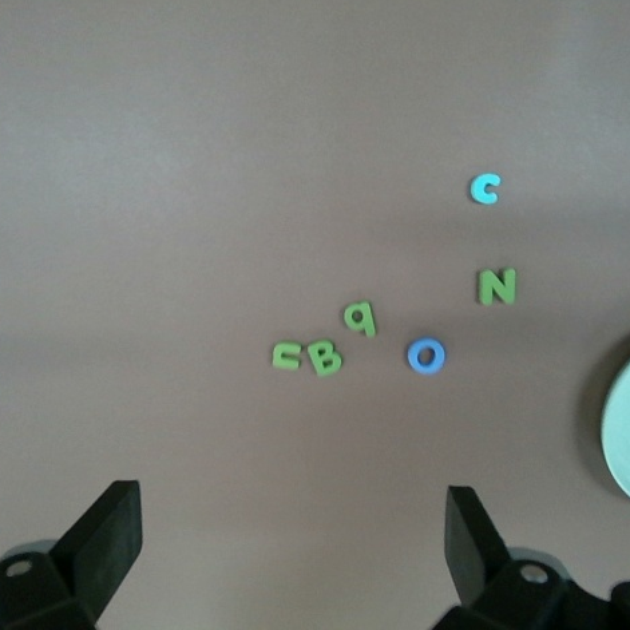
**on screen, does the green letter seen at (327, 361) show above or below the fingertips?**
above

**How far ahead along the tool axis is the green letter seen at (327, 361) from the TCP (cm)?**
approx. 31.8 centimetres

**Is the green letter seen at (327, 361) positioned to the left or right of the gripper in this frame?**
right

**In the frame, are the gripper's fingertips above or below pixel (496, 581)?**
above

